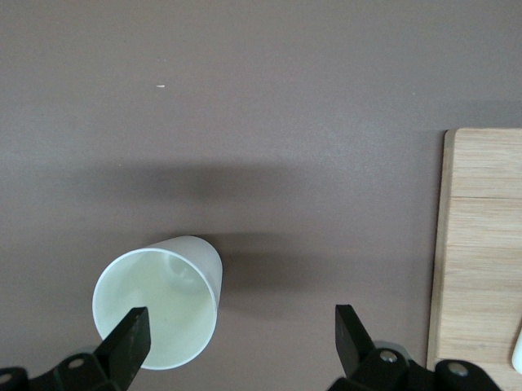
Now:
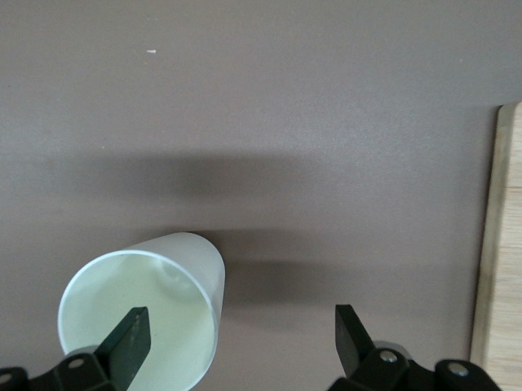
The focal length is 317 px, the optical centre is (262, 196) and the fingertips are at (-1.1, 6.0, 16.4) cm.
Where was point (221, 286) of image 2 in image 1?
[219, 281]
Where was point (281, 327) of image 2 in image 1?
[270, 315]
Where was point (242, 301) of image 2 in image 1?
[237, 293]
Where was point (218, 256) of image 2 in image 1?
[218, 257]
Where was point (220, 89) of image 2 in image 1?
[218, 116]
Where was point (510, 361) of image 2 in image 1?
[458, 340]
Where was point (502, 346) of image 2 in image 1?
[451, 328]
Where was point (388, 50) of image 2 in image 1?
[355, 86]
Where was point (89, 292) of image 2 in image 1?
[115, 284]
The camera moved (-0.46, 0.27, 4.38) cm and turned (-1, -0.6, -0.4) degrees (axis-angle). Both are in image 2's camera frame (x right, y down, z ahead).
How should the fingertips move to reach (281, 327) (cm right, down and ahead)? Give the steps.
In image 1: (270, 315)
Lens distortion: small
Corrected for the turn = (270, 315) rotated by (1, 0.6, 0.4) degrees = (272, 309)
Disparity in y = 309 - 327 = -18 px
Pixels from centre = 309 - 196 = 113 px
Depth = (focal length * move down - pixels from centre * move ahead) / disparity = (317 * 0.27 - 113 * 4.38) / (-18) = (85.59 - 494.94) / (-18) = -409.35 / (-18) = 22.7 cm
Right of the camera = (x - centre x) * depth / focal length = (281 - 262) * 22.7 / 317 = 1.4 cm
Down from the camera = (y - centre y) * depth / focal length = (327 - 196) * 22.7 / 317 = 9.4 cm
From the fingertips = (right, down, depth) - fingertips = (1.4, 9.4, 22.7) - (-1.1, 6.0, 16.4) = (2.5, 3.4, 6.3) cm
Between the fingers? no
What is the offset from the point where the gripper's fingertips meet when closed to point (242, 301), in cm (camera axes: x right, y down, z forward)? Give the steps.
In image 1: (237, 293)
Lens distortion: small, but there's too little parallax to triangulate reliably
Depth by eye: about 22.5 cm
Right of the camera = (x - centre x) * depth / focal length = (242 - 262) * 22.5 / 317 = -1.4 cm
Down from the camera = (y - centre y) * depth / focal length = (301 - 196) * 22.5 / 317 = 7.5 cm
From the fingertips = (right, down, depth) - fingertips = (-1.4, 7.5, 22.5) - (-1.1, 6.0, 16.4) = (-0.3, 1.5, 6.1) cm
Between the fingers? no
